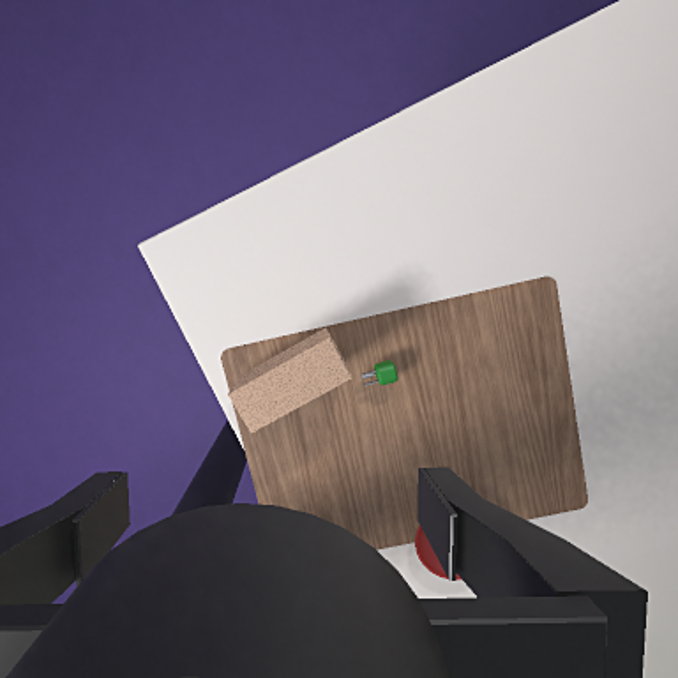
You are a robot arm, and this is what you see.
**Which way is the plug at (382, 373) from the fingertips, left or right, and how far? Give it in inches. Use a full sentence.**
To be in line with the plug at (382, 373), the fingertips should slide 4.1in right.

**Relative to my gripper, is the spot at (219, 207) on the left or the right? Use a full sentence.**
With the gripper as reference, the spot at (219, 207) sits to the left.

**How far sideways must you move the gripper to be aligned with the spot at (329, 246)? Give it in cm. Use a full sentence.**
To line the gripper up with the spot at (329, 246), it needs to move 4.3cm right.

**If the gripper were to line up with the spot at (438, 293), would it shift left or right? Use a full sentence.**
Relative to the end effector, the spot at (438, 293) falls on the right.

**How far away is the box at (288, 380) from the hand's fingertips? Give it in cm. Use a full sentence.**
From the fingertips, the distance to the box at (288, 380) comes to 29.9cm.

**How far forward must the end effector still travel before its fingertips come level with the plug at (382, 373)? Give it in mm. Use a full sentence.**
The approach-axis offset between the TCP and the plug at (382, 373) is 357mm.

